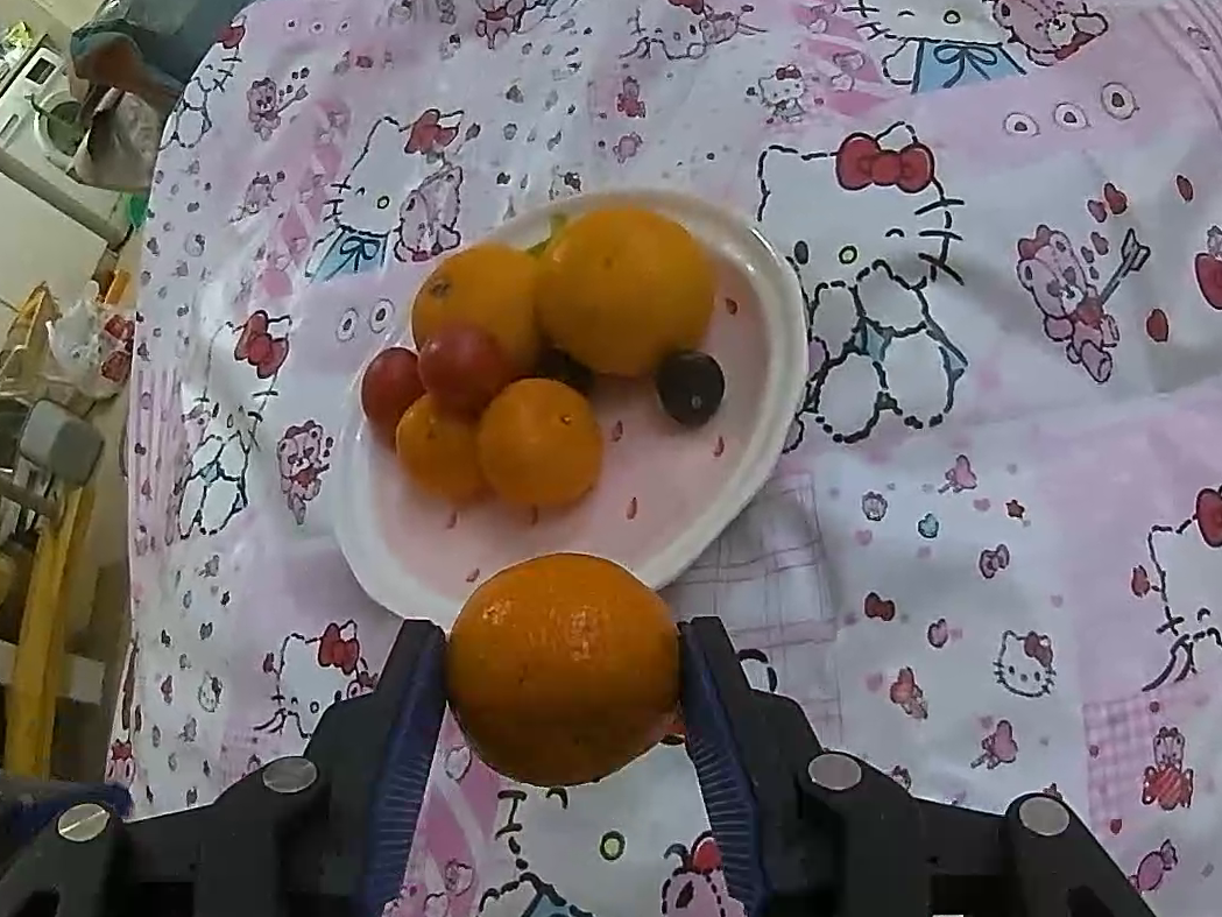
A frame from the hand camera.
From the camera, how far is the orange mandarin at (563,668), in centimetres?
10.9 cm

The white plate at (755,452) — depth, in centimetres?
21.0 cm

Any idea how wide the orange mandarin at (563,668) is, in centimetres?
4.0 cm

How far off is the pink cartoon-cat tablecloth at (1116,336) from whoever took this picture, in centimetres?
17.7 cm

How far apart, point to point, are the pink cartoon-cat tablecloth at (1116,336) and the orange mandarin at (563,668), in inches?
8.0 in

